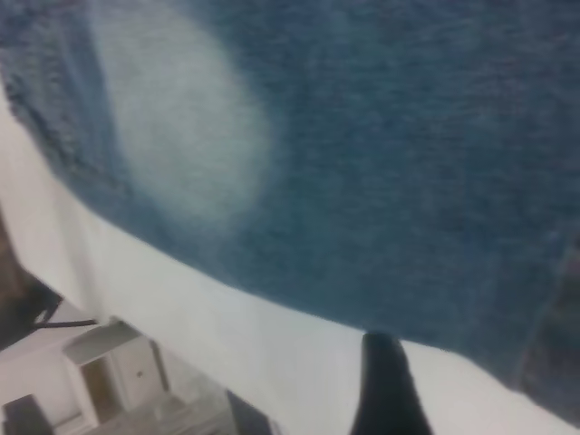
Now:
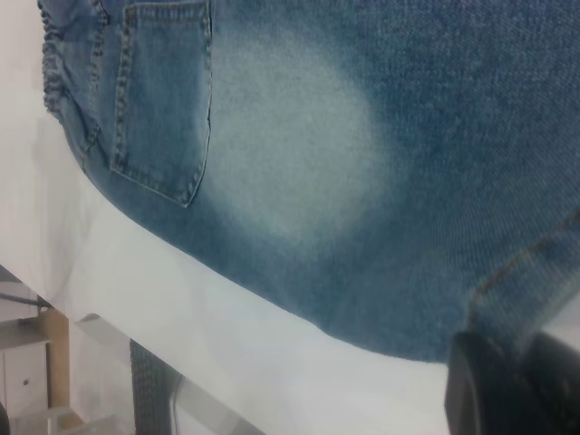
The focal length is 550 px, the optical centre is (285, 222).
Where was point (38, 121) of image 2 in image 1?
[23, 135]
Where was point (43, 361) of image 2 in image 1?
[151, 351]
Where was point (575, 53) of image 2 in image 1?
out of view
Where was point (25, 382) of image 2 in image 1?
[139, 374]
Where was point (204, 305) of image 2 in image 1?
[181, 292]
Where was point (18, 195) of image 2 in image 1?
[32, 211]
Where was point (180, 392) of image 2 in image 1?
hidden
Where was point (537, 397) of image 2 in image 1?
on the gripper
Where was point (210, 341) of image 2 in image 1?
[195, 327]
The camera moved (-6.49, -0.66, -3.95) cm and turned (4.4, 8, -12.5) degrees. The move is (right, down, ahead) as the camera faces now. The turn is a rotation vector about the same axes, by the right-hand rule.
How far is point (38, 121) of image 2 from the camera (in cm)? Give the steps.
Match in image 1: (23, 135)
Lens distortion: small
With the camera's turn undone = (23, 135) rotated by (-4.4, -8, 12.5) degrees = (-51, 106)
Shift in x = -51 - 38 = -89 px
Pixels from centre = -51 - 285 = -336 px
Depth = (focal length × move right - pixels from centre × move ahead) / shift = (550 × (-6.49) - (-336) × (-3.95)) / (-89) = (-3569.5 - 1327.2) / (-89) = -4896.7 / (-89) = 55.0 cm
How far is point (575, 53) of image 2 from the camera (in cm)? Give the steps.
Match in image 1: out of view, so can't triangulate
Estimated depth ≈ 17.2 cm
